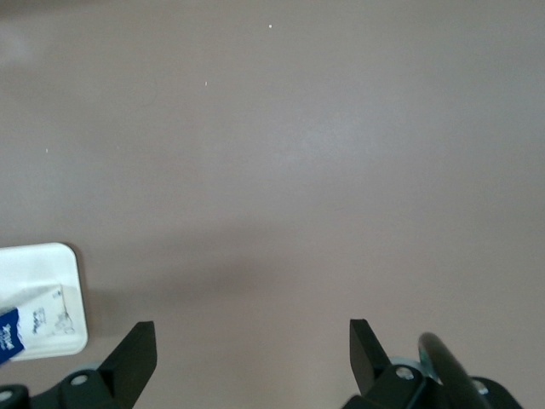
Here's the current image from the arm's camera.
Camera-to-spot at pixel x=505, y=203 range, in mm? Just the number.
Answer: 626
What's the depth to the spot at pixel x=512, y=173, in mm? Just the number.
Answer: 621
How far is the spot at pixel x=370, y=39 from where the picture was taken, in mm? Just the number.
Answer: 600
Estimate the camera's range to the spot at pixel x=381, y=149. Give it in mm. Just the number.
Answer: 617
